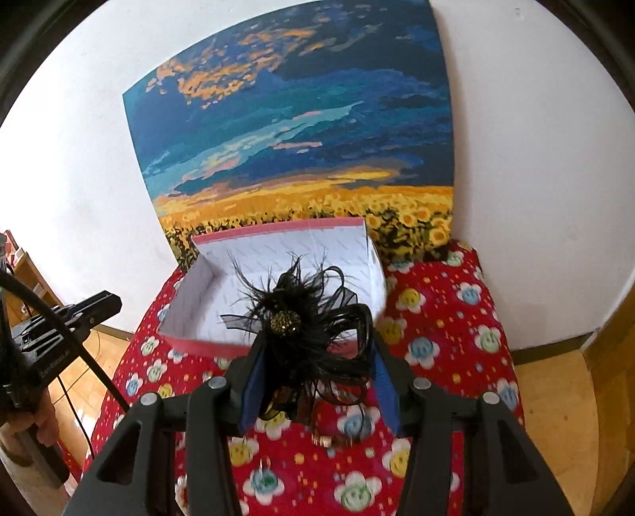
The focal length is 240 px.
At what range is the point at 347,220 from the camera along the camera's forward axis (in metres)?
0.298

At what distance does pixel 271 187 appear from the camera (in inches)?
12.37

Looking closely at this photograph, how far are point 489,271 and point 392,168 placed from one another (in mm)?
289

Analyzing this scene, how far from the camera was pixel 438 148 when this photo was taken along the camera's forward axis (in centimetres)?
24.3

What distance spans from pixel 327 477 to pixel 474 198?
0.410 m

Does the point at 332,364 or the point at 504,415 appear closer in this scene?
the point at 504,415

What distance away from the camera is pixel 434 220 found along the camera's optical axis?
0.301 meters

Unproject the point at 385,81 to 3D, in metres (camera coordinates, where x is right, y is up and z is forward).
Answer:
(0.076, 0.223, 0.206)

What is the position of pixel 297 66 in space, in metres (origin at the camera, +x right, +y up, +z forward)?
(-0.026, 0.248, 0.209)

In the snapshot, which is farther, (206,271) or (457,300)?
(206,271)

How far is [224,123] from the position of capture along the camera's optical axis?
26.4 cm

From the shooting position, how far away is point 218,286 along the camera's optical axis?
38.6 cm

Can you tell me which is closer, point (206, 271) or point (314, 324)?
point (314, 324)

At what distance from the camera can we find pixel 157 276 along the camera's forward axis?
56.6 centimetres

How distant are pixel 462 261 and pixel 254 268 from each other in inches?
12.93

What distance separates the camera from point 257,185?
1.031 ft

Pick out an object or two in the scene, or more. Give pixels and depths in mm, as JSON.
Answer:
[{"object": "black feather hairpiece", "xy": [306, 318], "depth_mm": 115}, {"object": "box", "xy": [191, 345], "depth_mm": 264}]

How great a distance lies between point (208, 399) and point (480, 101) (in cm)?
40.5
